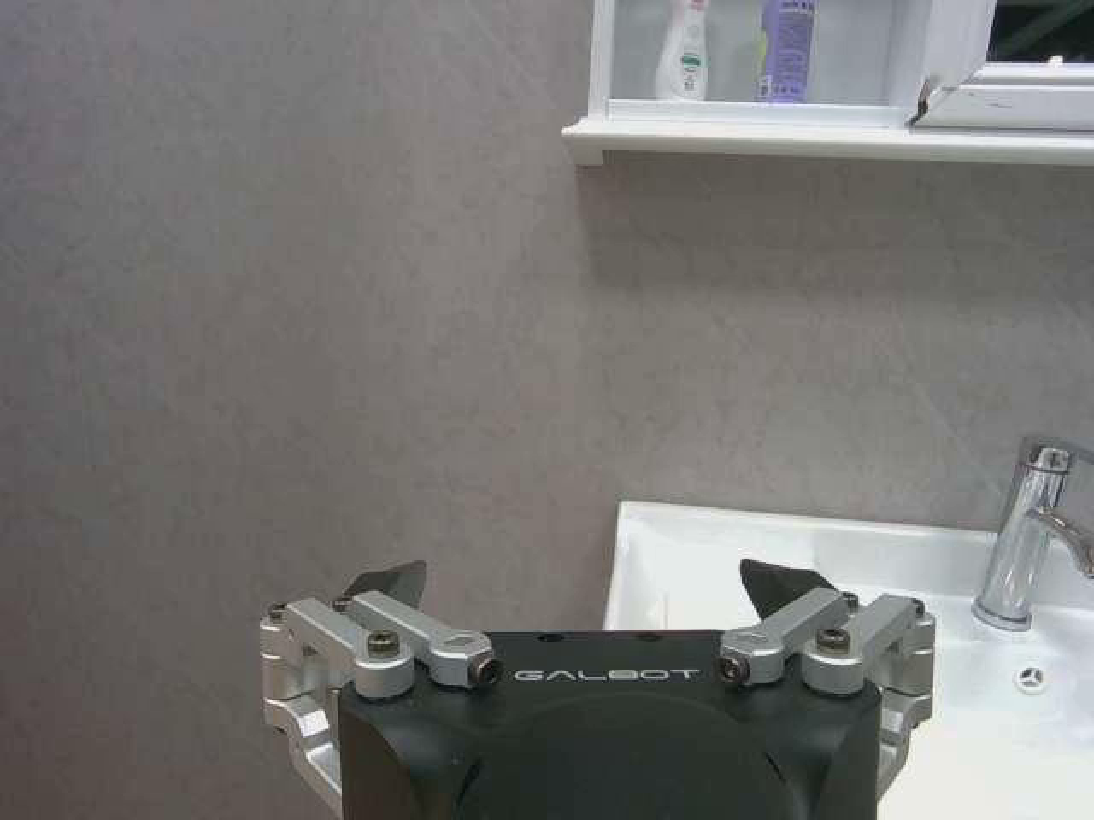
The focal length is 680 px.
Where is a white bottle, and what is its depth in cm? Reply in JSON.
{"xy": [681, 72], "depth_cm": 60.4}
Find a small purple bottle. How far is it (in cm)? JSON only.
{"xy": [780, 58], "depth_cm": 59.6}
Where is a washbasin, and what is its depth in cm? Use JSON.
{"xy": [1004, 750], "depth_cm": 61.8}
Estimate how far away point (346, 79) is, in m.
0.712
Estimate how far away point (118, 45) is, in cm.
73.3
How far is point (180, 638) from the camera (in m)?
0.896
